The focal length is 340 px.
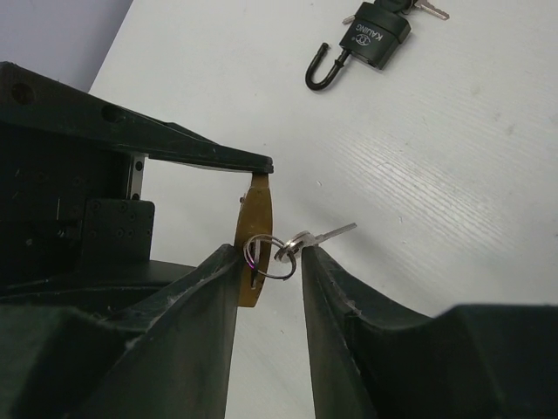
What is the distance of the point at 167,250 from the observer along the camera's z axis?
48.4 centimetres

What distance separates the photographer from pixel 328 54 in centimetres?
39.2

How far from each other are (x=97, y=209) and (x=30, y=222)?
0.03 metres

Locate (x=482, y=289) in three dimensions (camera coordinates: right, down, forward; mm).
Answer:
(175, 70, 289)

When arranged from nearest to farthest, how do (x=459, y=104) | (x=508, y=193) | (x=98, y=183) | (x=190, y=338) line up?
1. (x=190, y=338)
2. (x=98, y=183)
3. (x=508, y=193)
4. (x=459, y=104)

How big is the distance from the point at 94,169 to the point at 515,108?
1.080ft

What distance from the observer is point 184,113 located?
1.649 ft

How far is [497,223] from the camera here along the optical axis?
11.39 inches

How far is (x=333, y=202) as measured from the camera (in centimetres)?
36.7

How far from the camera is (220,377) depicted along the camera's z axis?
0.10m

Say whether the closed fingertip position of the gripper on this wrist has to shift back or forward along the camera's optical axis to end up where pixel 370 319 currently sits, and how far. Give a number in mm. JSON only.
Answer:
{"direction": "back", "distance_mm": 82}

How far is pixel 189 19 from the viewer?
0.52m

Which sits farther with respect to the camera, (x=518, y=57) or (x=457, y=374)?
(x=518, y=57)

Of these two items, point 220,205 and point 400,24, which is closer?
point 400,24

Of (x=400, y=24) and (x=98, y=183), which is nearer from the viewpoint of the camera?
(x=98, y=183)

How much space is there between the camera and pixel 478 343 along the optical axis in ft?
0.10

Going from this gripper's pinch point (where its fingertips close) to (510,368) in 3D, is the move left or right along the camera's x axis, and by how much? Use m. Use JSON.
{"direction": "right", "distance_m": 0.023}

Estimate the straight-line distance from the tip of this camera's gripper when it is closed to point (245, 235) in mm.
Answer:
24

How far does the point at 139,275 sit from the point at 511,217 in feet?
0.95

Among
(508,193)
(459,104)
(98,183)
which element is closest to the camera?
(98,183)

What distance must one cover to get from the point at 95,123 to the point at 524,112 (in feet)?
1.07

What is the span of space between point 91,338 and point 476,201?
328 mm

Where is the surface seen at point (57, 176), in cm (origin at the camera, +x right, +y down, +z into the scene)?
(-10.1, -1.4, 15.6)

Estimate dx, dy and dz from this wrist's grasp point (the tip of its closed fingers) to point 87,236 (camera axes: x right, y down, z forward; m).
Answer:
(-0.094, -0.004, 0.025)

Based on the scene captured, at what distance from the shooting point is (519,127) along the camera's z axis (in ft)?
0.95

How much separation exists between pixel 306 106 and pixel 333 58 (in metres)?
0.06

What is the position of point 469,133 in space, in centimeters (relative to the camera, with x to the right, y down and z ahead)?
(17.5, -6.7, 30.8)
